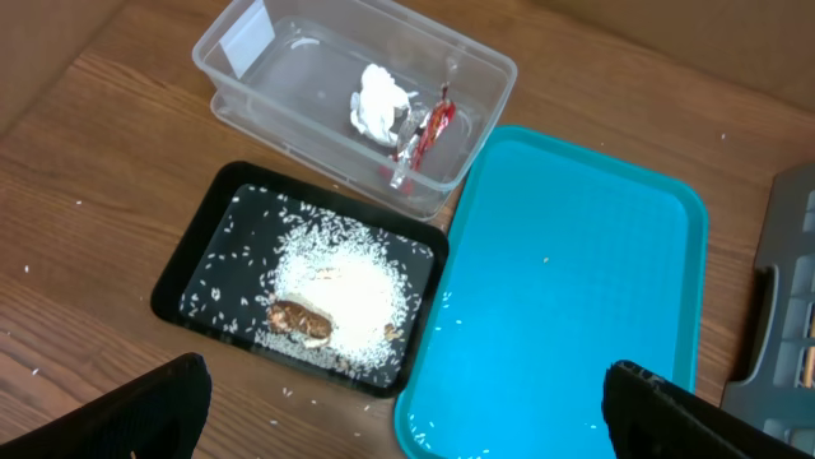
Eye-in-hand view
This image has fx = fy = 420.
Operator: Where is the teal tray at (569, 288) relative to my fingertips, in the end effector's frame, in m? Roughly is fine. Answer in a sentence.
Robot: The hand-frame displacement from the fingertips to the teal tray at (569, 288) is 0.19 meters to the right, 0.20 meters down and 0.33 meters forward.
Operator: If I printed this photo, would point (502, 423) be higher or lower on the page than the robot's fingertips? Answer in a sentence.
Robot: Point (502, 423) is lower in the photo.
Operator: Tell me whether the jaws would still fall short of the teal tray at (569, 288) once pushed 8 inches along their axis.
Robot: yes
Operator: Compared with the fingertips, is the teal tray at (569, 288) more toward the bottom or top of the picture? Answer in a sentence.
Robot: The teal tray at (569, 288) is nearer the top of the picture than the fingertips.
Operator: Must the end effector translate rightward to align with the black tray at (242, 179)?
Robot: no
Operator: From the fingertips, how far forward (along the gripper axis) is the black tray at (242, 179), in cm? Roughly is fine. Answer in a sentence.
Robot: The along-axis distance from the fingertips to the black tray at (242, 179) works out to 39 centimeters.
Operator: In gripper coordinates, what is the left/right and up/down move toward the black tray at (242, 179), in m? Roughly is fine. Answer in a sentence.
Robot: To line the gripper up with the black tray at (242, 179) in its own frame, it should move 0.19 meters to the left and 0.09 meters down.
